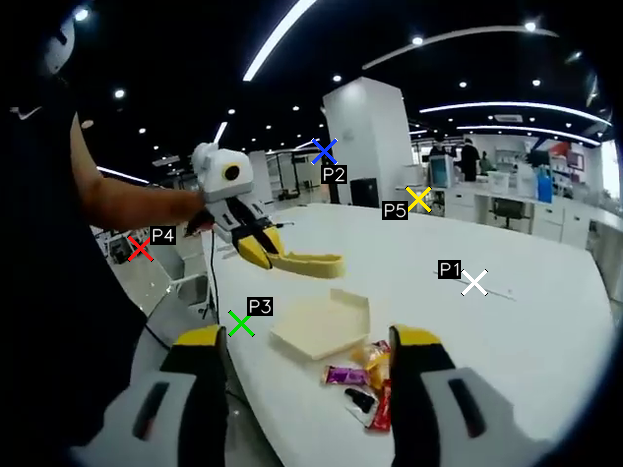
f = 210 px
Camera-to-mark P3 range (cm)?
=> 46 cm
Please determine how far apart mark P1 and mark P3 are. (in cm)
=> 64 cm
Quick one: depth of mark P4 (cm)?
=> 450 cm
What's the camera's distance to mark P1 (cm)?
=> 43 cm
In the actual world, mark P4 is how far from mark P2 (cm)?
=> 564 cm
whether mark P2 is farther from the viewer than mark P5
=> yes
